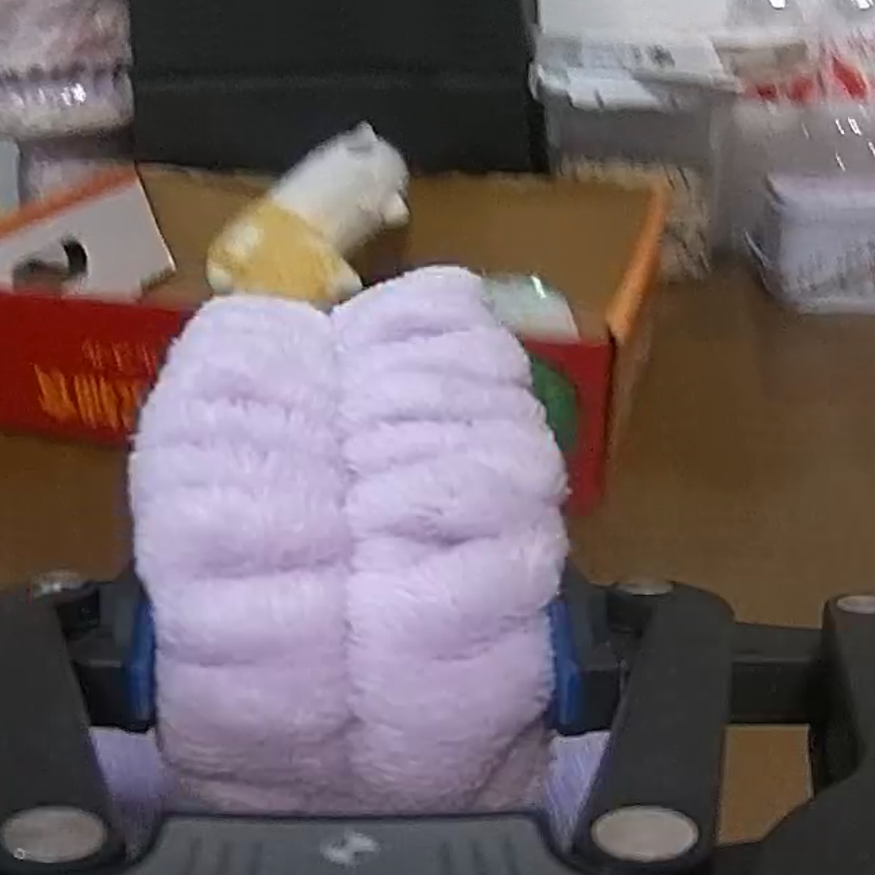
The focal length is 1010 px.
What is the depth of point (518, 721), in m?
0.098
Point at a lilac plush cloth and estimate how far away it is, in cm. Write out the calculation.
Position in the image: (347, 488)
Edges: (134, 546), (563, 536)
Span in pixels = √((563 − 134)² + (546 − 536)²) = 429 px
True span ≈ 4.6 cm
Depth = focal length × true span / span in pixels = 1010 × 4.6 / 429 = 10.8 cm
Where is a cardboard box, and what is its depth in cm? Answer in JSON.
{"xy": [38, 324], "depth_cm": 40.4}
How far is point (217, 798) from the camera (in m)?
0.098
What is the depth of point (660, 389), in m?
0.448
